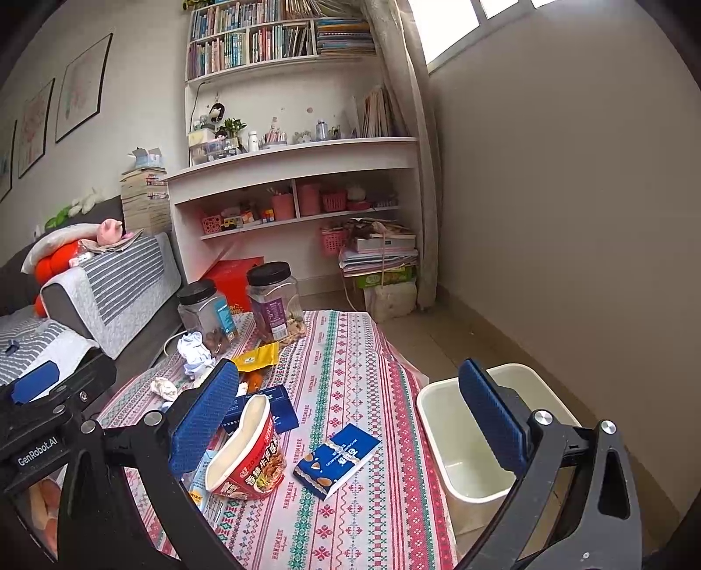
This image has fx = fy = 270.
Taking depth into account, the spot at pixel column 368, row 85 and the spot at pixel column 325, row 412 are 151 cm apart.
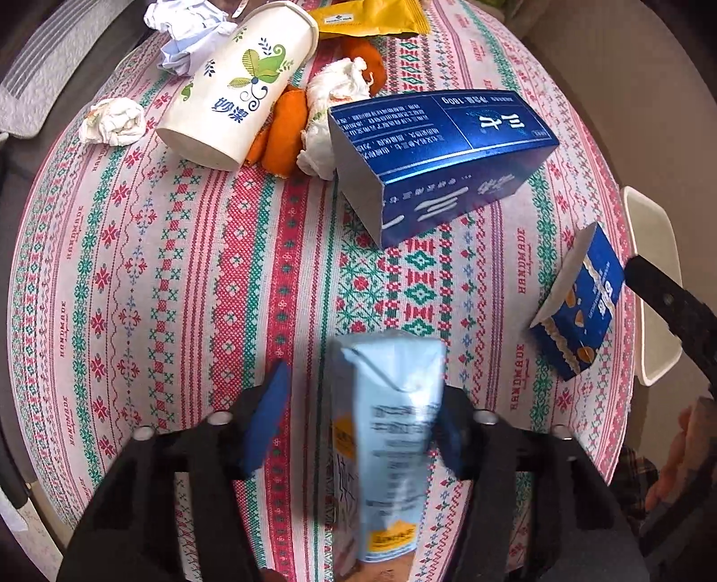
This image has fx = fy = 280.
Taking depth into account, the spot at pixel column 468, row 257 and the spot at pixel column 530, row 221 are 6 cm apart.
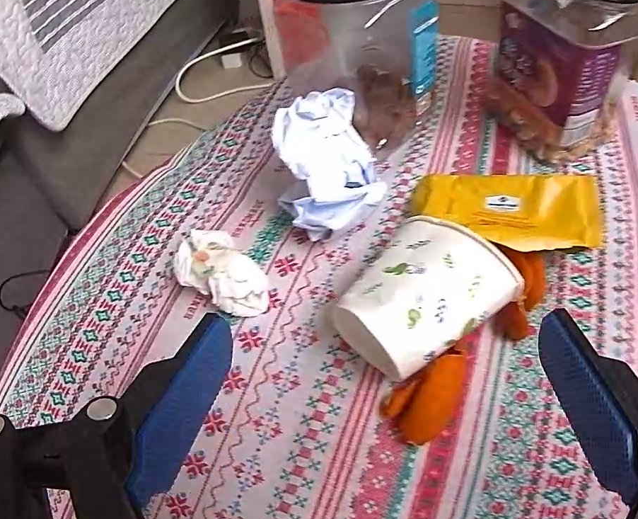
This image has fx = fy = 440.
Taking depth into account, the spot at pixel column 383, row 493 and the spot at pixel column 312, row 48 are 28 cm apart.
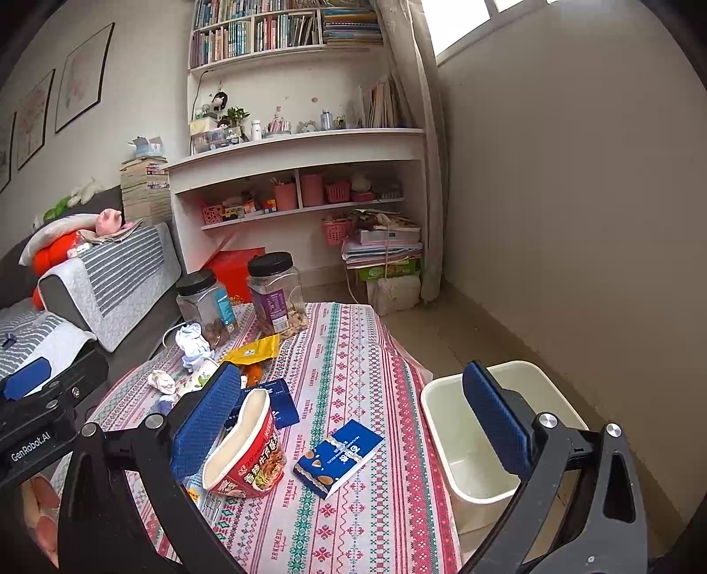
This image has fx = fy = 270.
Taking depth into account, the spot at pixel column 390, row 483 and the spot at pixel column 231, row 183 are 136 cm apart.
